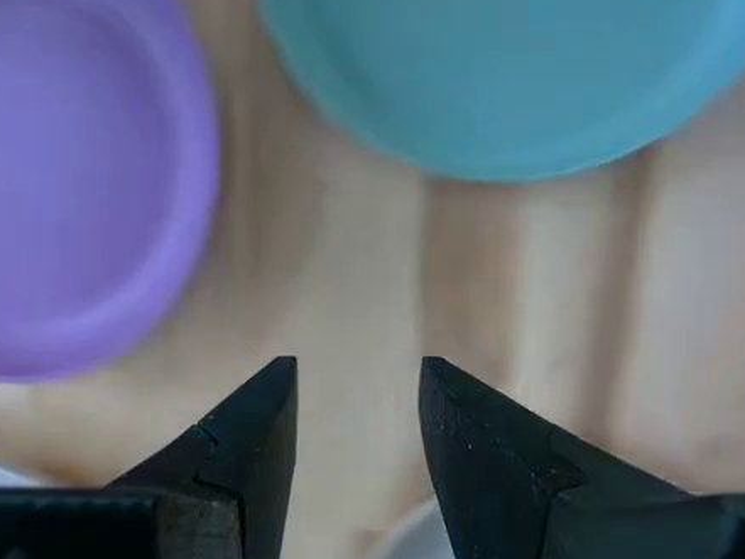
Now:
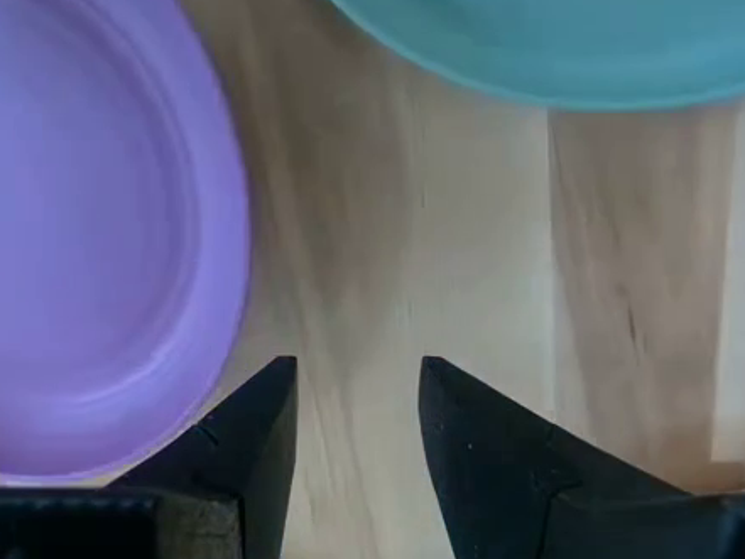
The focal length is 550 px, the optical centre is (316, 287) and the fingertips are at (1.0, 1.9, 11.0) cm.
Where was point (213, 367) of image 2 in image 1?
[157, 310]
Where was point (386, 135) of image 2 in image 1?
[313, 172]
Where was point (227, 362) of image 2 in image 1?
[169, 312]
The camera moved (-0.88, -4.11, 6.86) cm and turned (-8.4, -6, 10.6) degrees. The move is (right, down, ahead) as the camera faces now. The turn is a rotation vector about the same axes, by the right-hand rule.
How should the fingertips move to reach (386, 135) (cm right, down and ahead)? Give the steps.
Match in image 1: (313, 172)
Lens distortion: small
Without the rotation = (313, 172) rotated by (8.4, 6, -10.6) degrees = (342, 82)
Parallax in y = 82 - 135 = -53 px
Pixels from centre = 82 - 287 = -205 px
Depth = (focal length * move down - pixels from centre * move ahead) / parallax = (550 * (-4.11) - (-205) * 6.86) / (-53) = (-2260.5 - (-1406.3)) / (-53) = -854.2 / (-53) = 16.1 cm
Right of the camera = (x - centre x) * depth / focal length = (386 - 316) * 16.1 / 550 = 2.0 cm
Down from the camera = (y - centre y) * depth / focal length = (135 - 287) * 16.1 / 550 = -4.4 cm
From the fingertips = (right, down, depth) - fingertips = (2.0, -4.4, 16.1) - (1.0, 1.9, 11.0) = (1.0, -6.3, 5.1) cm
Would closing now pinch that exact spot? no
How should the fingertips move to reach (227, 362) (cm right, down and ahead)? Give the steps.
Match in image 1: (169, 312)
Lens distortion: small
Without the rotation = (169, 312) rotated by (8.4, 6, -10.6) degrees = (228, 253)
Parallax in y = 253 - 362 = -109 px
Pixels from centre = 253 - 287 = -34 px
Depth = (focal length * move down - pixels from centre * move ahead) / parallax = (550 * (-4.11) - (-34) * 6.86) / (-109) = (-2260.5 - (-233.24)) / (-109) = -2027.26 / (-109) = 18.6 cm
Right of the camera = (x - centre x) * depth / focal length = (227 - 316) * 18.6 / 550 = -3.0 cm
Down from the camera = (y - centre y) * depth / focal length = (362 - 287) * 18.6 / 550 = 2.5 cm
From the fingertips = (right, down, depth) - fingertips = (-3.0, 2.5, 18.6) - (1.0, 1.9, 11.0) = (-4.0, 0.6, 7.6) cm
Would closing now pinch that exact spot? no
